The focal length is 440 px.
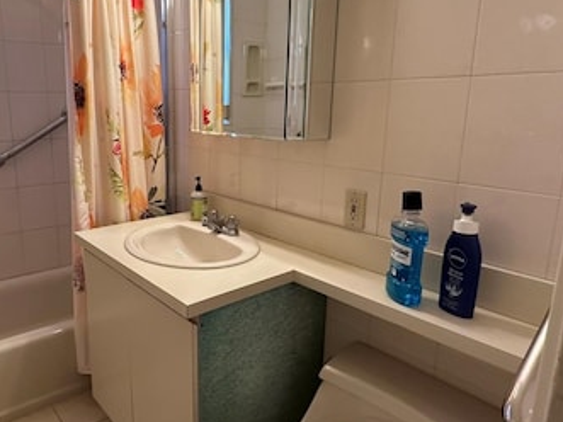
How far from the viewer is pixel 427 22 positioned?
1.08 m

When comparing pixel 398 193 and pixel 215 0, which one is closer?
pixel 398 193

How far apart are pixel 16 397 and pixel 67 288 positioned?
705 millimetres

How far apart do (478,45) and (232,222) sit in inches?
33.7

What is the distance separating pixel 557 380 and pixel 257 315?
0.91 meters

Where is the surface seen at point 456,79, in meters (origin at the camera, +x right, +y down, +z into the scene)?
(0.38, -0.30, 1.06)

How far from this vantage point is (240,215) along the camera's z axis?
1606mm

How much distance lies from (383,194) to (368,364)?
0.45m

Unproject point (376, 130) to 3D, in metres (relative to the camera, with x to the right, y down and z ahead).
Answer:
(0.24, -0.21, 1.21)

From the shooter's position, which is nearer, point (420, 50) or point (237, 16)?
point (420, 50)

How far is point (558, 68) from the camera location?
93 cm

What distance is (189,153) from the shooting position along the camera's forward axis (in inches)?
69.8

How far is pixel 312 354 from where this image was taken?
4.57ft

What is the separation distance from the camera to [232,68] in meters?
1.49

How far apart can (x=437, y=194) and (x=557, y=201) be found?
0.23m

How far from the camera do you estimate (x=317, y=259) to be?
1.32 m

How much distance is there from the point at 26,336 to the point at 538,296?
5.55 feet

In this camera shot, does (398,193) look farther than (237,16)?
No

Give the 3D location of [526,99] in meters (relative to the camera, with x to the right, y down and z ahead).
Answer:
(0.48, -0.23, 0.98)

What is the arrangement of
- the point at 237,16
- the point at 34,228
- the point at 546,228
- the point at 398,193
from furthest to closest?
1. the point at 34,228
2. the point at 237,16
3. the point at 398,193
4. the point at 546,228

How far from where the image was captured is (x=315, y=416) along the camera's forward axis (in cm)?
122

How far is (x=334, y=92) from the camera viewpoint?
1284 mm

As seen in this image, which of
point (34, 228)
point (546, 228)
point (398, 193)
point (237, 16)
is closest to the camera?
point (546, 228)
